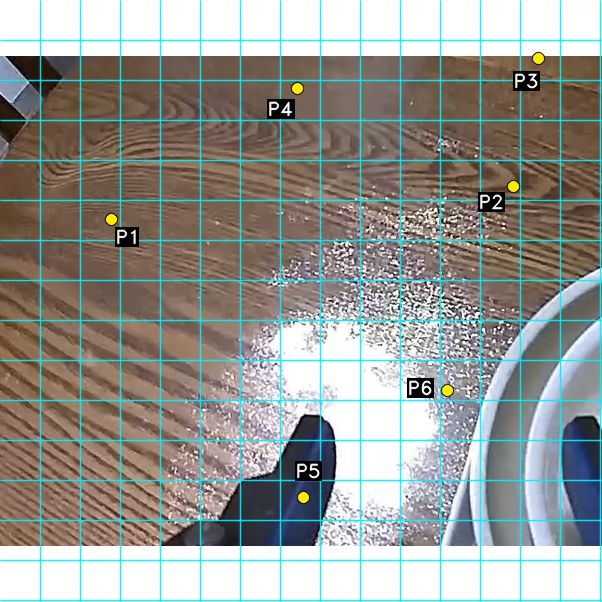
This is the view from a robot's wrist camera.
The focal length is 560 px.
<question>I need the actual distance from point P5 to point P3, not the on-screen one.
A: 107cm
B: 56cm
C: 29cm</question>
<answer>C</answer>
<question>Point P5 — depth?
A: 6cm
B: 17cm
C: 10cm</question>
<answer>C</answer>
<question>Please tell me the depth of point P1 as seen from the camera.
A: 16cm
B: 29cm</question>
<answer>B</answer>
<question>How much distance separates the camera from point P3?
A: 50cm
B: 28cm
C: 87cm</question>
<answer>B</answer>
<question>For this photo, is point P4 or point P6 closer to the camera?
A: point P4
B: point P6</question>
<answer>B</answer>
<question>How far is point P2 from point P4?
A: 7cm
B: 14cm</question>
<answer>B</answer>
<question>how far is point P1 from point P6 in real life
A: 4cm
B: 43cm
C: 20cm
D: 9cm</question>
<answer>C</answer>
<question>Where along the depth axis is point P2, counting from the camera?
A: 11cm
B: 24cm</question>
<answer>B</answer>
